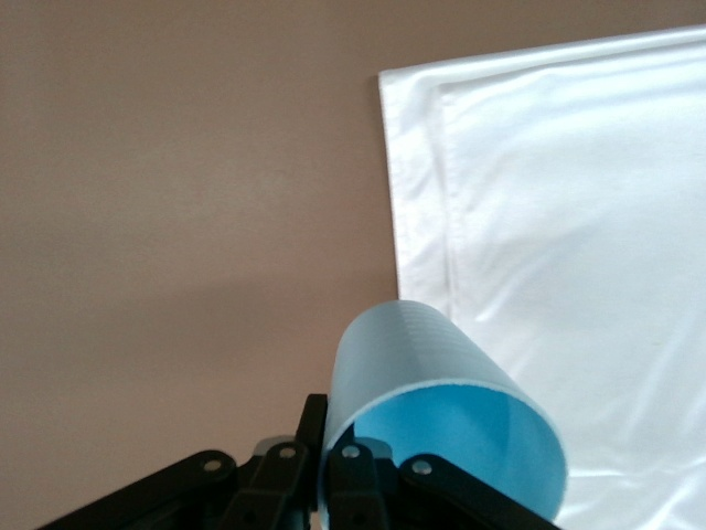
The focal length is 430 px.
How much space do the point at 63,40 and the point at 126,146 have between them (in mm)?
91

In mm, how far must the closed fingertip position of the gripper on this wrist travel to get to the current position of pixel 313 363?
216

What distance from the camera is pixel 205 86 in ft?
1.103

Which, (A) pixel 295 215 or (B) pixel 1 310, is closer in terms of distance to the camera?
(A) pixel 295 215

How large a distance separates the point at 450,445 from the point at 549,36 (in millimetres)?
304

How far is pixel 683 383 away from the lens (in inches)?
14.38

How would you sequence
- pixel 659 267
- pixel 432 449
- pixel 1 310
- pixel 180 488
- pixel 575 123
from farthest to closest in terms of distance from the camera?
pixel 1 310, pixel 659 267, pixel 575 123, pixel 432 449, pixel 180 488

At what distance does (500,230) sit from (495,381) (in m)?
0.248

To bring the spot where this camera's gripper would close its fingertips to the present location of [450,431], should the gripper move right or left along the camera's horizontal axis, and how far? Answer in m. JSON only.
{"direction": "right", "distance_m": 0.051}

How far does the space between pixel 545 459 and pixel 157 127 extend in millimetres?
351

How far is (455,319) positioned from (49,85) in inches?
15.03

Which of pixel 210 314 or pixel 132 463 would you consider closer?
pixel 210 314

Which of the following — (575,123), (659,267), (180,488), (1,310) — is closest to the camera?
(180,488)

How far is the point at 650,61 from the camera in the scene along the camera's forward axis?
31.3cm

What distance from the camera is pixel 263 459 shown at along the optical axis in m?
0.115

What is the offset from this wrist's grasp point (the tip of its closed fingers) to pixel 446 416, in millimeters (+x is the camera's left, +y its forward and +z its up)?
(-50, 25, -3)

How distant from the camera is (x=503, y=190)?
1.112ft

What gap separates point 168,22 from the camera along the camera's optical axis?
1.078ft

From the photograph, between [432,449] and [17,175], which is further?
[17,175]

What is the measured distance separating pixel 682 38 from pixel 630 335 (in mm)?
229

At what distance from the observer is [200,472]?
0.106 m

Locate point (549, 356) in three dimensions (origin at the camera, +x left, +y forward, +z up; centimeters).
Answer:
(-16.6, 36.5, -7.4)

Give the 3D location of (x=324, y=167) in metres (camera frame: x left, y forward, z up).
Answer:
(0.025, 0.344, 0.082)

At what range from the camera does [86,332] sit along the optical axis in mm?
381

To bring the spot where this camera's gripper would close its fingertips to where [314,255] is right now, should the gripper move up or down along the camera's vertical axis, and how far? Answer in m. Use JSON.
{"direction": "up", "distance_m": 0.074}

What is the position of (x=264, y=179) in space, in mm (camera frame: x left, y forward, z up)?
(75, 348, 73)

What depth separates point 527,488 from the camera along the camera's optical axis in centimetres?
14.2
